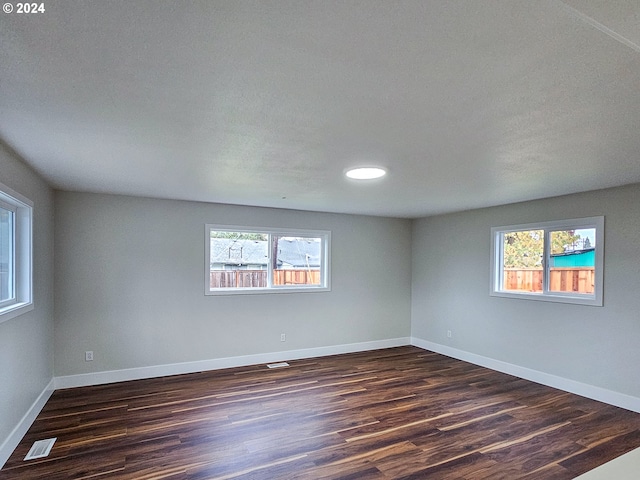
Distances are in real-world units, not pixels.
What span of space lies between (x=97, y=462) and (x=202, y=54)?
115 inches

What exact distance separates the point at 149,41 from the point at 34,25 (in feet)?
1.15

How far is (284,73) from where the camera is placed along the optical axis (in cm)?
156

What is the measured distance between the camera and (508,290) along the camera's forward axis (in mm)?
5113

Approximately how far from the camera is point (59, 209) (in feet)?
14.1

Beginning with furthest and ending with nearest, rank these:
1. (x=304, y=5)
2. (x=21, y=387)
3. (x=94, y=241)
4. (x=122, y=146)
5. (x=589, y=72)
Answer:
(x=94, y=241) → (x=21, y=387) → (x=122, y=146) → (x=589, y=72) → (x=304, y=5)

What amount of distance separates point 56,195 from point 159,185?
137 cm

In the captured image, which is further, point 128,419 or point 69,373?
point 69,373

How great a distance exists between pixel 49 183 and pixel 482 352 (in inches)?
229

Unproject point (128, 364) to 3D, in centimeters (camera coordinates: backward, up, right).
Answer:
(-457, -154, -236)

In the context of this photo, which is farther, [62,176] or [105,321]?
[105,321]

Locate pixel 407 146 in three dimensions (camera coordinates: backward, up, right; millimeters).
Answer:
(-2525, 637, 597)

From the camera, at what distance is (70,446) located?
2939mm

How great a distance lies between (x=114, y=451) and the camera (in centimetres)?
287

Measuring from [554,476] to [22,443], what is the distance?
403 centimetres

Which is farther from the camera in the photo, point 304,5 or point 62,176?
point 62,176

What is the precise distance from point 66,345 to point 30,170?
213 centimetres

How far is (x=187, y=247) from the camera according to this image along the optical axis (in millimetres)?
4941

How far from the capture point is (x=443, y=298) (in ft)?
19.8

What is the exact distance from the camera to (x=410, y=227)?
22.1 feet

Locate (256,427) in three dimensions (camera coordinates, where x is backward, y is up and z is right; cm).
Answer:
(-330, -167, -57)

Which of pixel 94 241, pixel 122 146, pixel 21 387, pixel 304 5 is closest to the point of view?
pixel 304 5

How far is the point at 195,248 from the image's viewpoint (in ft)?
16.4
